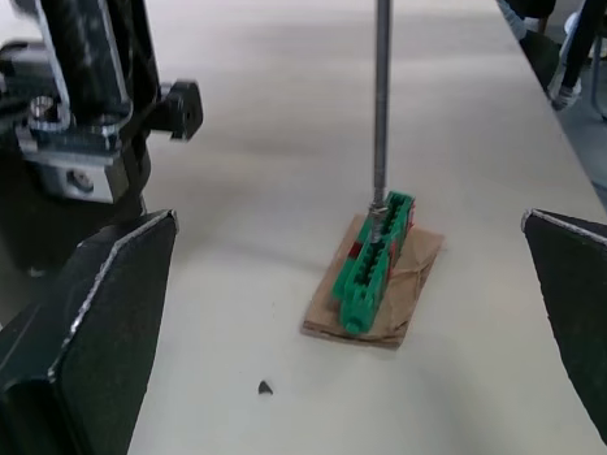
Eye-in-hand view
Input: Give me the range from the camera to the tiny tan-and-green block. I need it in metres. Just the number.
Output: 0.140
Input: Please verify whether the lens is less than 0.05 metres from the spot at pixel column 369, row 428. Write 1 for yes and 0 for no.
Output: 0
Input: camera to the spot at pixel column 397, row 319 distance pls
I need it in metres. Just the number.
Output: 0.142
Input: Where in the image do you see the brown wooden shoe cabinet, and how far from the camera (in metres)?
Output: not in the image
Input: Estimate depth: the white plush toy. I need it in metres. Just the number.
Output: not found
